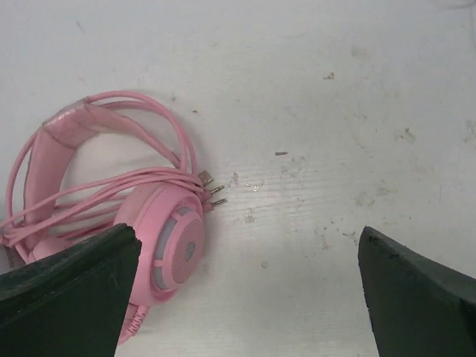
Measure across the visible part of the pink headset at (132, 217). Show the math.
Real size ≈ 19.3 cm
Opposite edges: (32, 134), (194, 269)
Size in pixels = √((194 − 32)² + (269 − 134)²) = 211 px
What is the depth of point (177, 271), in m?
0.291
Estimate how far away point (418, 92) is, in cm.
36.5
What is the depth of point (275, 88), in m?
0.375
